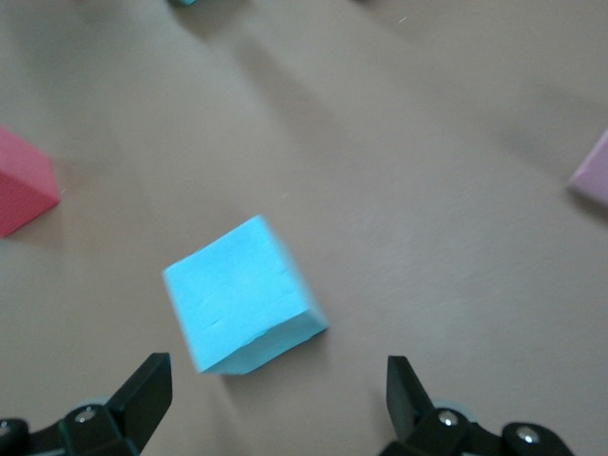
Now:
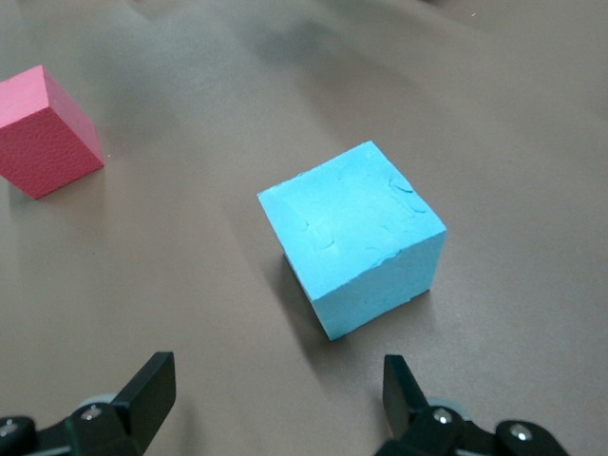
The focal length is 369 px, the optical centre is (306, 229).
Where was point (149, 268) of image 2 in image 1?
[102, 305]
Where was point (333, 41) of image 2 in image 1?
[267, 55]
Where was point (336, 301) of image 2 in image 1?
[226, 363]
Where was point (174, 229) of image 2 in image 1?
[122, 268]
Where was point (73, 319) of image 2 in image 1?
[44, 352]
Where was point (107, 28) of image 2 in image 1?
[54, 38]
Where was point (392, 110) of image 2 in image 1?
[315, 140]
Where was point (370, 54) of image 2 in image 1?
[301, 71]
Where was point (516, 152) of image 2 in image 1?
[420, 187]
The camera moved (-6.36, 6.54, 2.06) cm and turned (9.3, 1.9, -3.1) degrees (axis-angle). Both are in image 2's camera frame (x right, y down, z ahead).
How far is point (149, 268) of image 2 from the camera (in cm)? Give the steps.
Same point in image 1: (102, 305)
Lens distortion: small
Without the rotation = (102, 305) rotated by (-9.3, -1.9, 3.1) degrees = (70, 360)
Disparity in y = 360 - 268 = 92 px
Pixels from centre = 360 - 229 = 131 px
Depth = (focal length * move down - pixels from centre * move ahead) / disparity = (369 * 6.54 - 131 * 2.06) / 92 = (2413.26 - 269.86) / 92 = 2143.4 / 92 = 23.3 cm
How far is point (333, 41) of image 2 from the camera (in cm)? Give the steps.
Same point in image 1: (267, 55)
Lens distortion: small
Without the rotation = (267, 55) rotated by (-9.3, -1.9, 3.1) degrees = (265, 121)
Disparity in y = 121 - 41 = 80 px
Pixels from centre = 121 - 229 = -108 px
Depth = (focal length * move down - pixels from centre * move ahead) / disparity = (369 * 6.54 - (-108) * 2.06) / 80 = (2413.26 - (-222.48)) / 80 = 2635.74 / 80 = 32.9 cm
